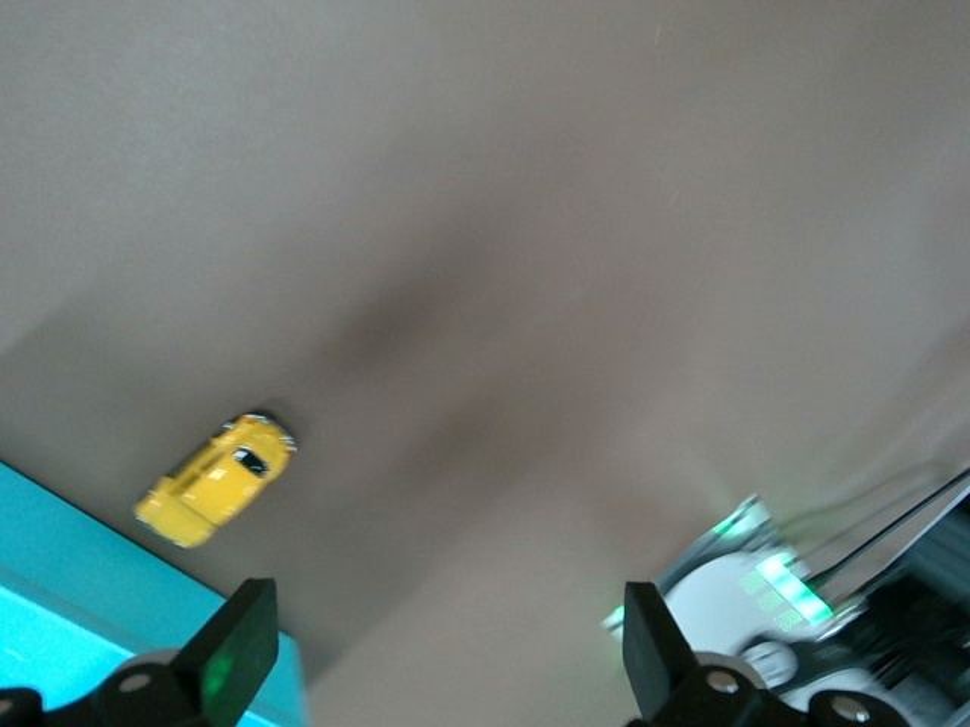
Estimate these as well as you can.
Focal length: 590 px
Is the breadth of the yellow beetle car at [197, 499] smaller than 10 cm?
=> yes
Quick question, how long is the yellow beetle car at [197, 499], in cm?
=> about 10.4 cm
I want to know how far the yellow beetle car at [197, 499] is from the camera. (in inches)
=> about 14.8 in
